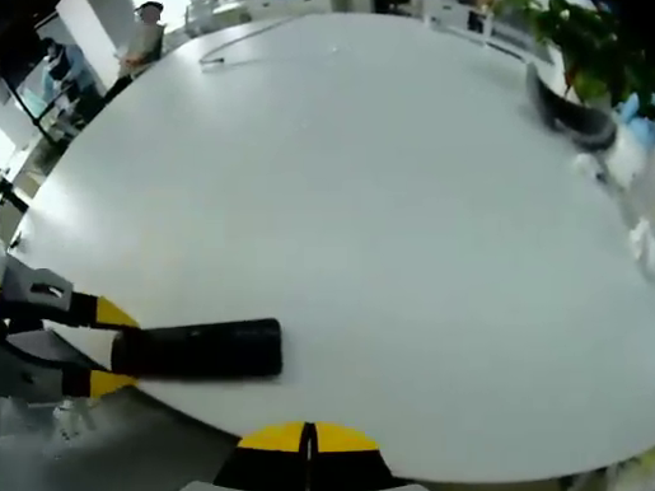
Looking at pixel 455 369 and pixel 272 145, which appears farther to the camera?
pixel 272 145

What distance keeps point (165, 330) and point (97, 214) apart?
0.825 ft

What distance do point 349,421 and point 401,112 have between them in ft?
1.04

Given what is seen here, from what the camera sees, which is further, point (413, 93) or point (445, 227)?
point (413, 93)

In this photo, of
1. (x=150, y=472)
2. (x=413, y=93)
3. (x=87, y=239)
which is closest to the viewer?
(x=150, y=472)

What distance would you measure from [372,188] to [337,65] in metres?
0.30

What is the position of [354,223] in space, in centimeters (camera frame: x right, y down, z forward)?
(2.1, -1.7, 20.8)

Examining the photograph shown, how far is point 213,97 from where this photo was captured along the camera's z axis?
1.221ft

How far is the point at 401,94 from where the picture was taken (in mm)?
313

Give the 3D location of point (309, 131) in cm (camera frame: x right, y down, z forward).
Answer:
(-1.7, -12.6, 27.7)

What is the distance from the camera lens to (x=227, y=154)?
0.27 metres

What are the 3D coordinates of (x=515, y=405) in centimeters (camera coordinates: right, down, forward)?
(13.3, 10.0, 12.6)

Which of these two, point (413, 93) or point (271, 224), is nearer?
point (271, 224)

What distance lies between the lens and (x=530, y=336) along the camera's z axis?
149 millimetres

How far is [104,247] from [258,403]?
9.89 inches

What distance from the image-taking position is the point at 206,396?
148 mm

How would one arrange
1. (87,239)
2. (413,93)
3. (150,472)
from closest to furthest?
(150,472), (87,239), (413,93)

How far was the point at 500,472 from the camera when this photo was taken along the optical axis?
0.336ft

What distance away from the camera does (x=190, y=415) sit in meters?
0.14

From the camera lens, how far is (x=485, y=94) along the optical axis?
1.062 ft

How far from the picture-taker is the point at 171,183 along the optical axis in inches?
10.38

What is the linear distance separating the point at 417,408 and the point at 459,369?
38mm

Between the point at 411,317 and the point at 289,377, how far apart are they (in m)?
0.09
